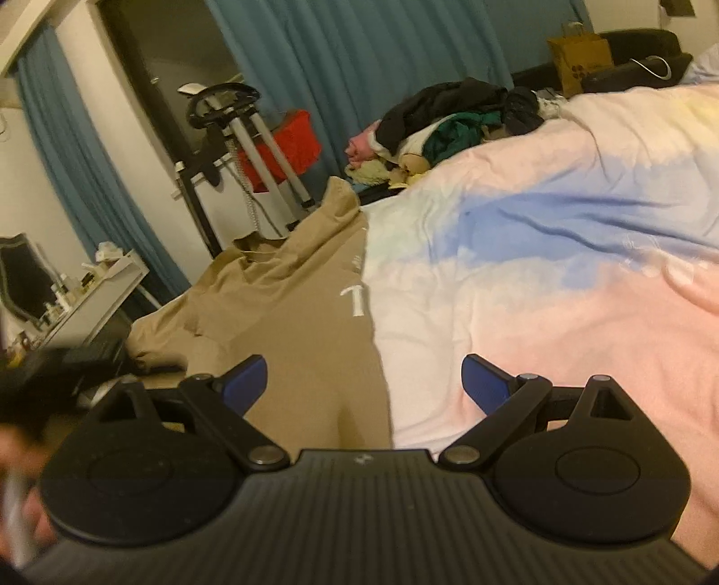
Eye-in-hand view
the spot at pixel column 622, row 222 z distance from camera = 23.8 centimeters
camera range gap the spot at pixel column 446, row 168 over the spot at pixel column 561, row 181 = 16.3 centimeters
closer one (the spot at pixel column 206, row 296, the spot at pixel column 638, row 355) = the spot at pixel column 638, row 355
